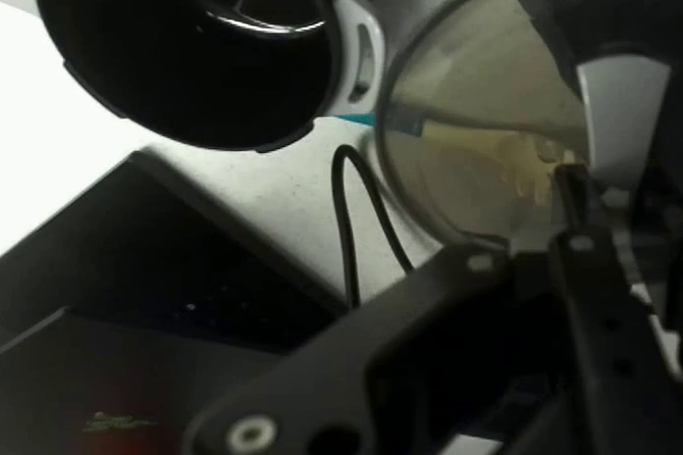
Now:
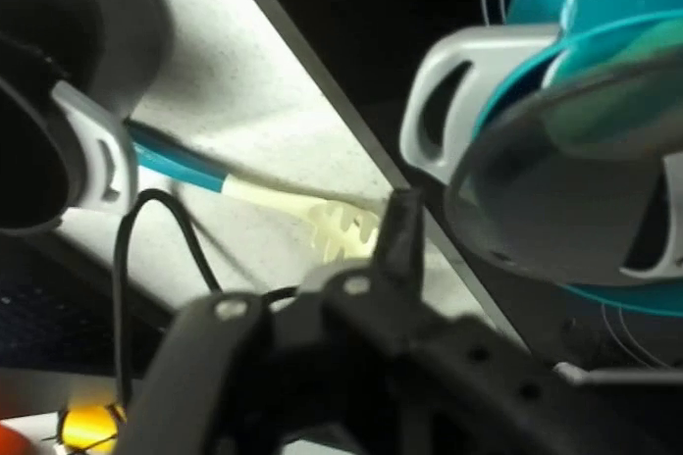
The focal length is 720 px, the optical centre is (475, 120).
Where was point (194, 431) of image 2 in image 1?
on the gripper
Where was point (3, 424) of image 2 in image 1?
out of view
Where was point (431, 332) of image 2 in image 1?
on the gripper
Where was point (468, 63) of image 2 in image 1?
out of view
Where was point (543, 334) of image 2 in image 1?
out of view
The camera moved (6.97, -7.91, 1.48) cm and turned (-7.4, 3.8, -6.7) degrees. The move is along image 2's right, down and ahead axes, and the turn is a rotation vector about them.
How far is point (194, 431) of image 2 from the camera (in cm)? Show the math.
Same point in image 1: it moves with the camera, so can't triangulate
Estimated depth ≈ 8.4 cm
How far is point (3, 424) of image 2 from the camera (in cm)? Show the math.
Same point in image 1: out of view, so can't triangulate
Estimated depth ≈ 71.7 cm
